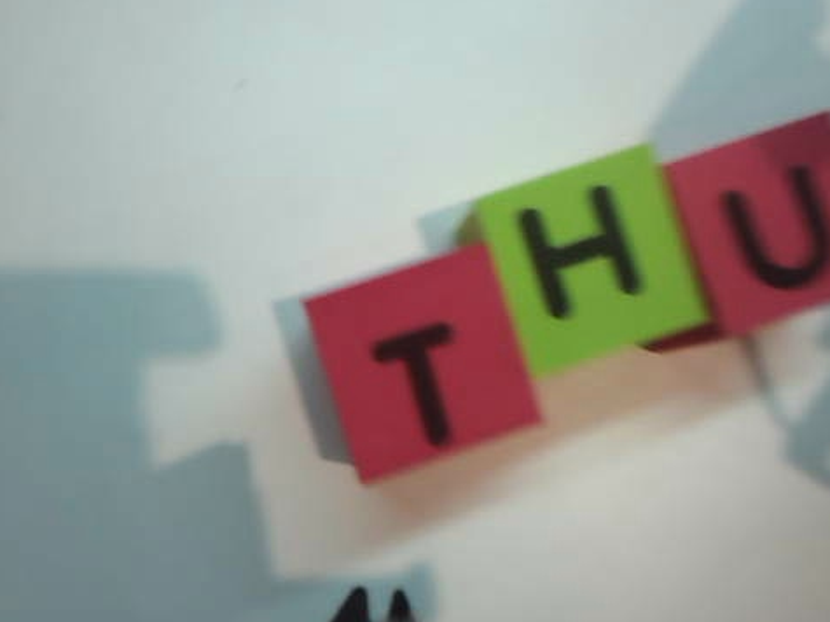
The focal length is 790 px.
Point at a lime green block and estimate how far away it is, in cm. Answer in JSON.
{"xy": [615, 306], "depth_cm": 20.6}
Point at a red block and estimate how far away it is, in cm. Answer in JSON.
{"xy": [416, 341], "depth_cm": 20.0}
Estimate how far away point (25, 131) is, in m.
0.243
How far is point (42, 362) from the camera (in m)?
0.239
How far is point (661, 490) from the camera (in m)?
0.255
